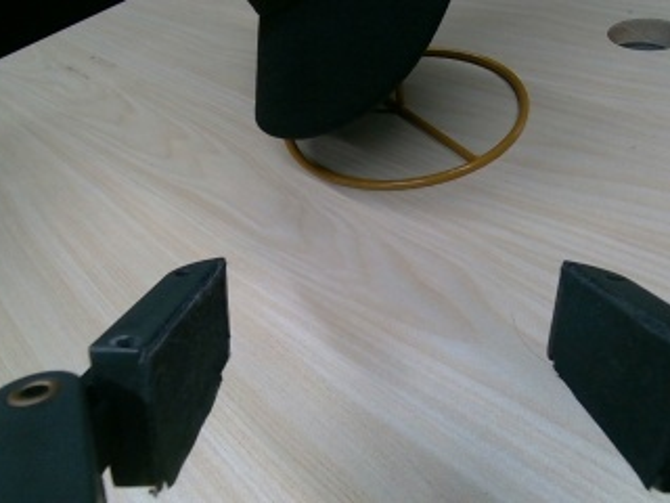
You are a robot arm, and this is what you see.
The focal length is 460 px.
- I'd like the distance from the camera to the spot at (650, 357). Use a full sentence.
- The spot at (650, 357) lies at roughly 0.068 metres from the camera.
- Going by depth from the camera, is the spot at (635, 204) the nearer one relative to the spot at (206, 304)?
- No.
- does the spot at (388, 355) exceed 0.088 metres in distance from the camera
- Yes.
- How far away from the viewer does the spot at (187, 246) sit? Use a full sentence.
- From the viewpoint of this photo, the spot at (187, 246) is 0.256 metres away.
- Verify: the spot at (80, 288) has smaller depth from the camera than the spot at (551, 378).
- No.
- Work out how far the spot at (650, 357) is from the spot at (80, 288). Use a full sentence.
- In the real scene, the spot at (650, 357) and the spot at (80, 288) are separated by 0.260 metres, point to point.
